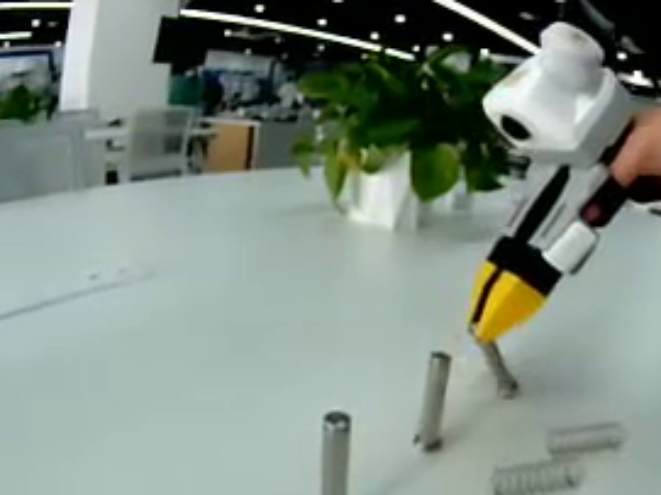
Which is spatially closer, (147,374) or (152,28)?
(147,374)

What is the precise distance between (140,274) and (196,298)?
9.6cm

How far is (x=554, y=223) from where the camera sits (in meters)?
0.285

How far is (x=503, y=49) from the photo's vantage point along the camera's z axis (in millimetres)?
5991

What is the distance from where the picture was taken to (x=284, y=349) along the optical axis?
15.03 inches

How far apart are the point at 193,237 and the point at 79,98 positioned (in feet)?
17.494

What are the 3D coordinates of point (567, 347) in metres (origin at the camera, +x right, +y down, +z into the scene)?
(0.209, 0.085, 0.417)

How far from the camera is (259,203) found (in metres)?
0.922

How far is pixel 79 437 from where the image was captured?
0.260m

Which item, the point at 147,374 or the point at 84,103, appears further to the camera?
the point at 84,103

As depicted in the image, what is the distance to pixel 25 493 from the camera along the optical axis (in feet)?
0.689

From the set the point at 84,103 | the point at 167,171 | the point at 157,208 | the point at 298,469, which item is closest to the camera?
the point at 298,469

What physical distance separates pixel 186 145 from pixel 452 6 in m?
3.946

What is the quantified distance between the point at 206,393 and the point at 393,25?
6.672 metres

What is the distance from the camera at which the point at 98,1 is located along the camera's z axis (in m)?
4.769

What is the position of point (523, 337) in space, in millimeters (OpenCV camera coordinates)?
(172, 79, 433)

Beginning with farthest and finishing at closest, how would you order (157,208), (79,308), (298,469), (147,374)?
(157,208), (79,308), (147,374), (298,469)

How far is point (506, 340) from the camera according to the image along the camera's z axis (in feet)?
1.397

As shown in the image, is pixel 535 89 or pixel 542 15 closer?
pixel 535 89

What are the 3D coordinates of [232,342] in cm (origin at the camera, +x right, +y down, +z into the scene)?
(-7.6, 7.0, 39.0)

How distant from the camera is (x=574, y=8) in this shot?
1593 mm

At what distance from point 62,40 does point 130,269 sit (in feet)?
21.377

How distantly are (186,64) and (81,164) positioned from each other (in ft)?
10.630
